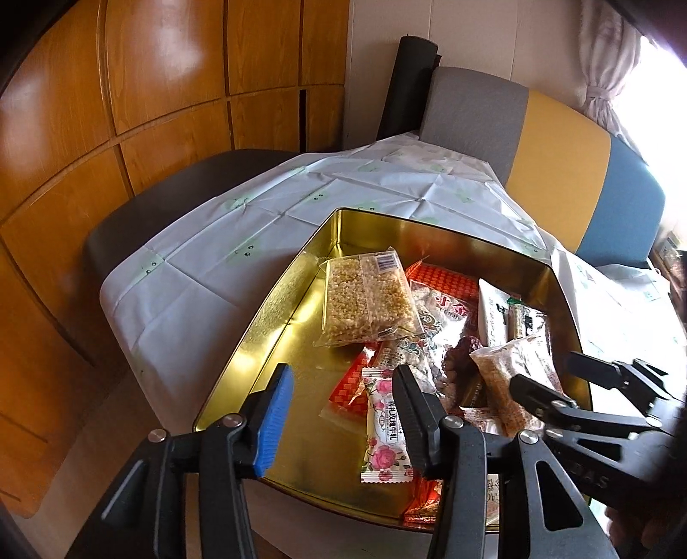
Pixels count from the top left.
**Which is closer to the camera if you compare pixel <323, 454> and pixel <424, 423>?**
pixel <424, 423>

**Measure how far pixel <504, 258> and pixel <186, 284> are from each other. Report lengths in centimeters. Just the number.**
37.6

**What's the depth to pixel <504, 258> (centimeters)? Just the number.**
26.3

